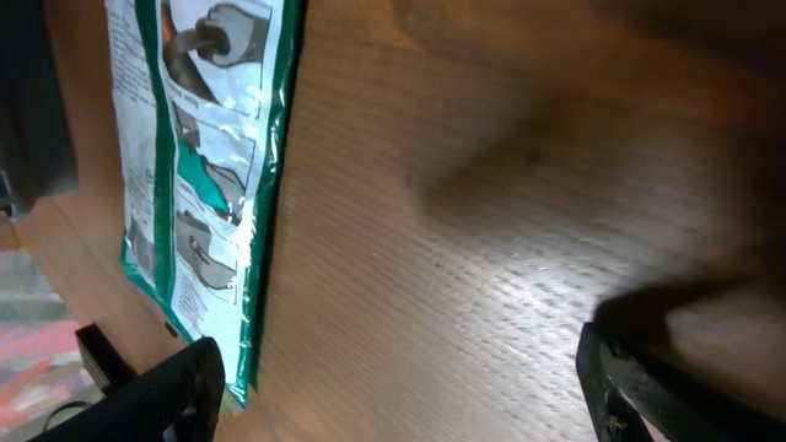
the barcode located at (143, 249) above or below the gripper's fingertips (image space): above
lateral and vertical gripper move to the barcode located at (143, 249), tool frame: left 152mm, down 47mm
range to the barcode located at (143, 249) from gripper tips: 213mm
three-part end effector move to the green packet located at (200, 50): left 69mm, up 67mm, forward 84mm
